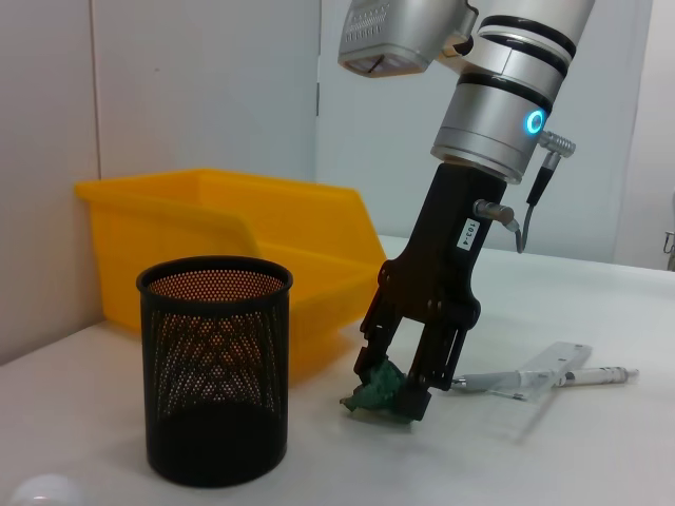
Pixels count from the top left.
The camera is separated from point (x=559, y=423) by 41.3cm.
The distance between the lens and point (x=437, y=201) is 37.4cm.
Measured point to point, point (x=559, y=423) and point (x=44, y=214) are 40.0cm apart.
